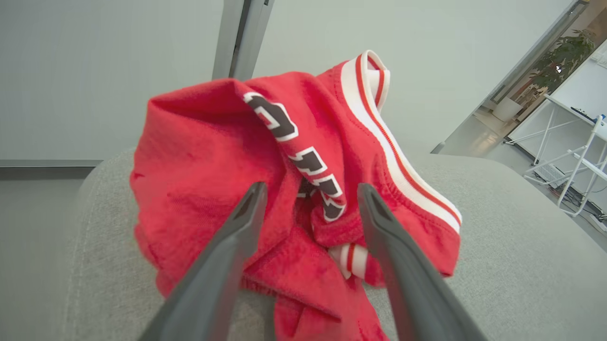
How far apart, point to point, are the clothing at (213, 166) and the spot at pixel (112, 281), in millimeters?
130 millimeters.
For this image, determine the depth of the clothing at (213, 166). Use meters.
0.110 meters.
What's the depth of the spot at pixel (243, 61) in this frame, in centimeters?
47.5 centimeters.
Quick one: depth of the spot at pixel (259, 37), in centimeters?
45.3 centimeters.
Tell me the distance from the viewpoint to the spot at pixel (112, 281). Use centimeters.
15.7 centimeters.
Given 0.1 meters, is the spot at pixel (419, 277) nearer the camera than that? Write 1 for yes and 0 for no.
1
